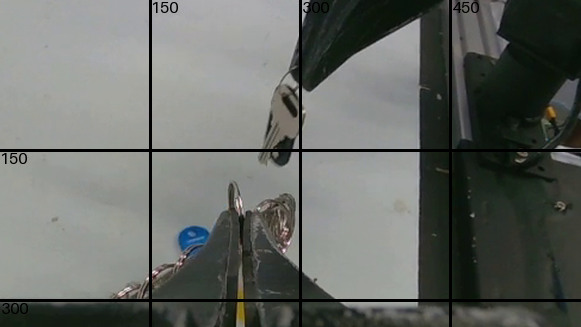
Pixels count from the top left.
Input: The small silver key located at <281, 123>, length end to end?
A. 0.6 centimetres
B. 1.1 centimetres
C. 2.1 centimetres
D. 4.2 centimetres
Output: D
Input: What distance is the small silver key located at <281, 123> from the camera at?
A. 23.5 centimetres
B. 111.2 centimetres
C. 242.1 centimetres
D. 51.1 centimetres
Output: A
